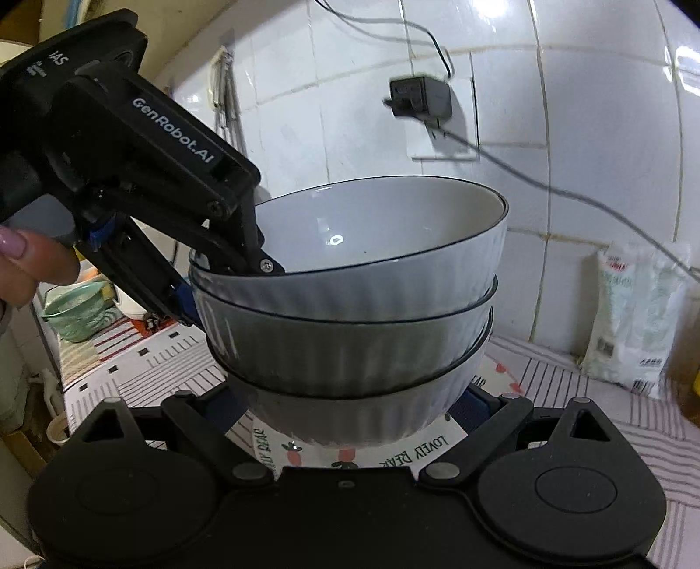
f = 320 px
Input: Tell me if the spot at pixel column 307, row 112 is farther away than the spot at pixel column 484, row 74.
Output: yes
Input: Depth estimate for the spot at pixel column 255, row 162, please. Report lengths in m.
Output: 0.528
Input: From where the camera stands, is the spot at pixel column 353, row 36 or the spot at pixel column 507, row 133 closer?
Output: spot at pixel column 507, row 133
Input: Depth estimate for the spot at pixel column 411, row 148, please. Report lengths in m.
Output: 0.341
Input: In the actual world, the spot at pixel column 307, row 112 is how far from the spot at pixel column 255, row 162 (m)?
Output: 0.157
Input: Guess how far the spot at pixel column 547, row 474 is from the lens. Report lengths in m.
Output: 0.048
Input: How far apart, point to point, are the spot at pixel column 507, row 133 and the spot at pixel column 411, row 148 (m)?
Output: 0.113
